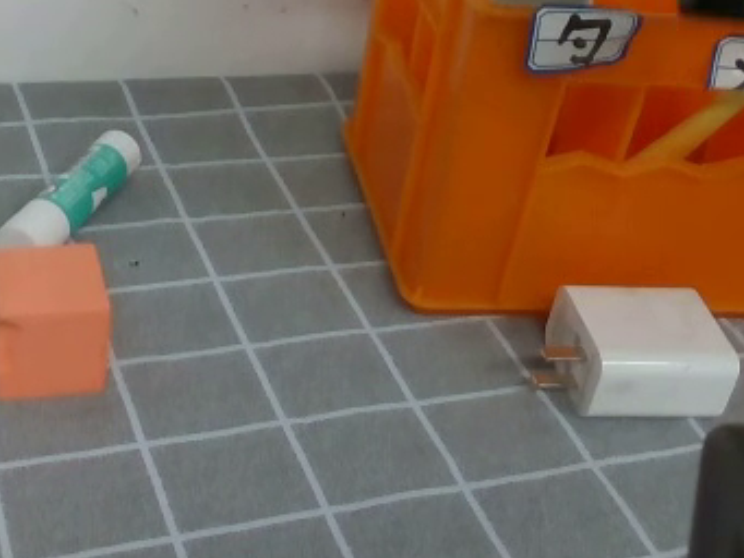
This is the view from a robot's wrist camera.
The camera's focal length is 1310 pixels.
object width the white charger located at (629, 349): 64mm.
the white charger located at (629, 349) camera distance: 462mm.
